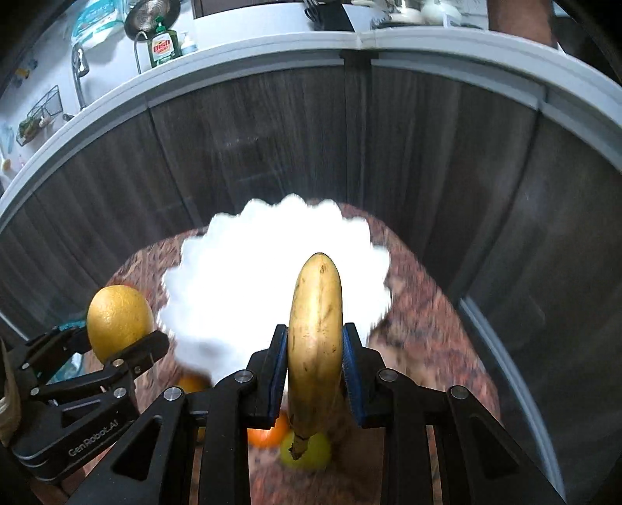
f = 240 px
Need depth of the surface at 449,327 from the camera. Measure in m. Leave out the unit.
0.253
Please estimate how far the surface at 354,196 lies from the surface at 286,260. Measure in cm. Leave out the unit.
36.3
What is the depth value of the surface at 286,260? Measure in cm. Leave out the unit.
35.5
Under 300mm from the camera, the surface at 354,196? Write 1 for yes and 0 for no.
0
